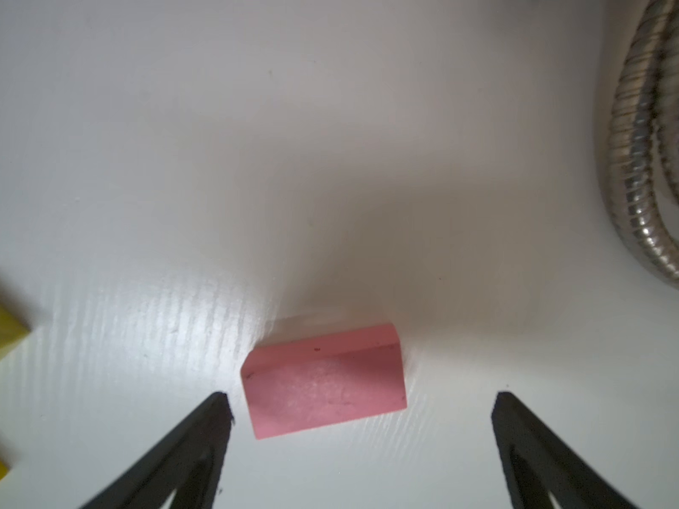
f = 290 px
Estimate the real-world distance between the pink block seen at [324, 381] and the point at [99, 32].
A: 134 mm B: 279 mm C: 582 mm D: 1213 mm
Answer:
A: 134 mm
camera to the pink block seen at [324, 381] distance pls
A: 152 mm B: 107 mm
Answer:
B: 107 mm
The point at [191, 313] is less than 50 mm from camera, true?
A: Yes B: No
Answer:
B: No
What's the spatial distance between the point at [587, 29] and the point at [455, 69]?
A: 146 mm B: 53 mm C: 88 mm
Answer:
B: 53 mm
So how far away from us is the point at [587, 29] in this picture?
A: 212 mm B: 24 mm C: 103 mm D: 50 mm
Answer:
C: 103 mm
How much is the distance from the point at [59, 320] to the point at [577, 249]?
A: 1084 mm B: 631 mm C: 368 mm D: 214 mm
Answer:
D: 214 mm
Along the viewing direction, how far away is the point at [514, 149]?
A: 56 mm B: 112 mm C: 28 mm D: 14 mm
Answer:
B: 112 mm
